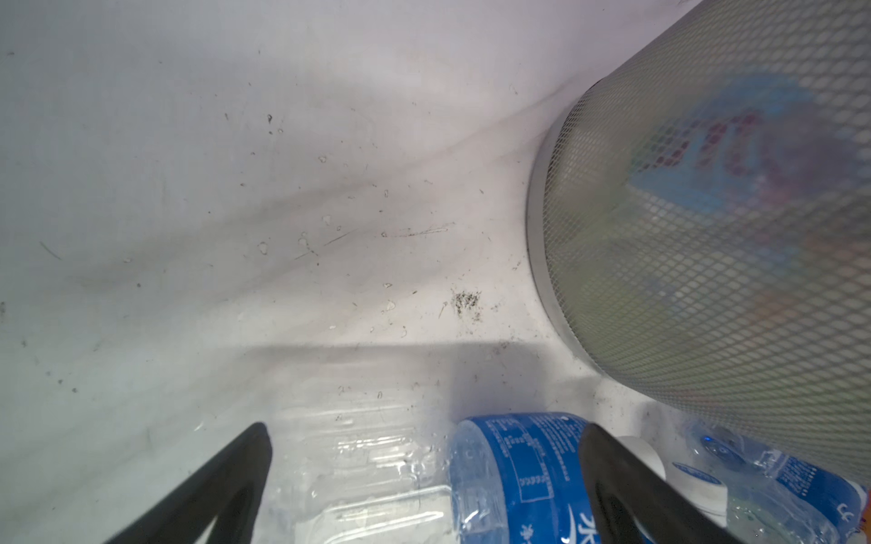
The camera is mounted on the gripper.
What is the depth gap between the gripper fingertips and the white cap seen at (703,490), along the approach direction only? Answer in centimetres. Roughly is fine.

~5 cm.

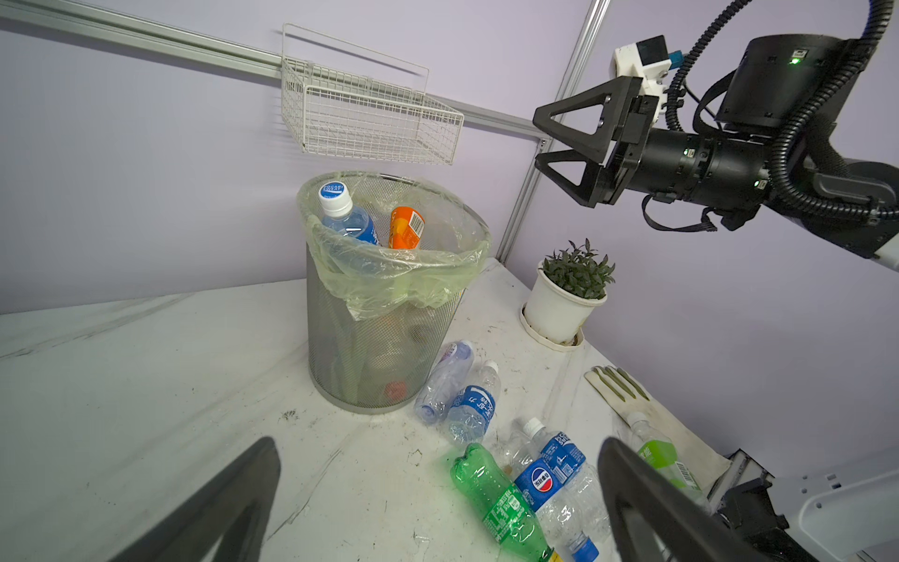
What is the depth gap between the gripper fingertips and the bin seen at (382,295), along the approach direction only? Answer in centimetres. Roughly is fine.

~23 cm.

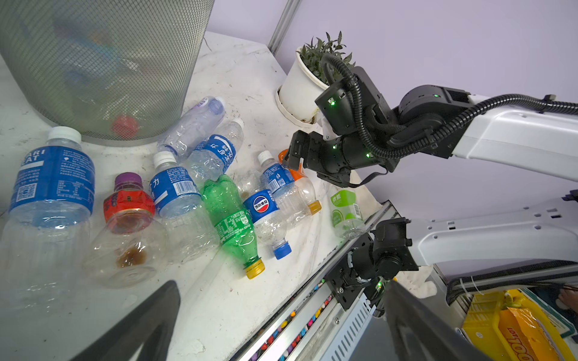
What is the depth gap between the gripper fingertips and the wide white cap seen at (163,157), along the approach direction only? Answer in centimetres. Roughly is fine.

~24 cm.

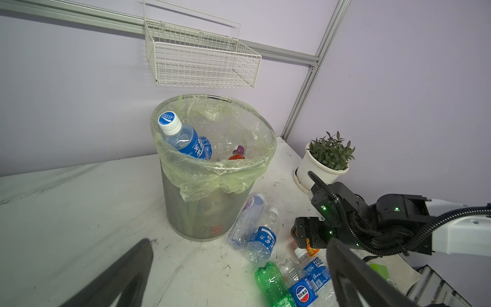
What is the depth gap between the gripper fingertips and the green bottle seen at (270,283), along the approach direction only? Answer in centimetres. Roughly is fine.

~16 cm.

